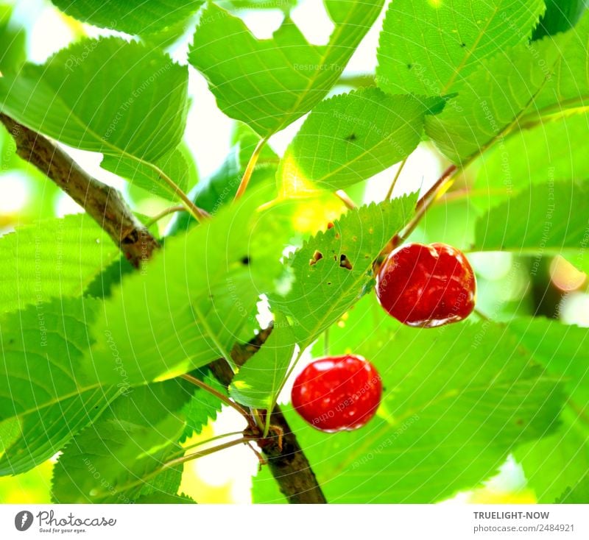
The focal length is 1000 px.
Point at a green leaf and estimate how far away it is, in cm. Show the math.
Position in the image: (431, 410)
Endpoints: (305, 454), (542, 370)
Apparent span = sqrt((542 - 305)**2 + (454 - 370)**2) = 251 px
Actual span ~ 6.9 cm
Depth = focal length * actual span / apparent span = 1000 * 6.9 / 251 = 27.5 cm
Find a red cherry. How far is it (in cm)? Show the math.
Position in the image: (427, 285)
Endpoints: (378, 280), (475, 289)
Apparent span = sqrt((475 - 378)**2 + (289 - 280)**2) = 97 px
Actual span ~ 2.3 cm
Depth = focal length * actual span / apparent span = 1000 * 2.3 / 97 = 23.7 cm
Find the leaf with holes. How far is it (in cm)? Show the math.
Position in the image: (338, 266)
Endpoints: (292, 328), (413, 194)
Apparent span = sqrt((413 - 292)**2 + (328 - 194)**2) = 181 px
Actual span ~ 3.7 cm
Depth = focal length * actual span / apparent span = 1000 * 3.7 / 181 = 20.4 cm
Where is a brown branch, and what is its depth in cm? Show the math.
Position in the image: (279, 443)
Endpoints: (235, 346), (308, 503)
Apparent span = sqrt((308 - 235)**2 + (503 - 346)**2) = 173 px
Actual span ~ 4.1 cm
Depth = focal length * actual span / apparent span = 1000 * 4.1 / 173 = 23.7 cm
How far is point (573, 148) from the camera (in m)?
0.28
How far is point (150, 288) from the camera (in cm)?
17.0
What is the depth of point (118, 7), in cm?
23.8
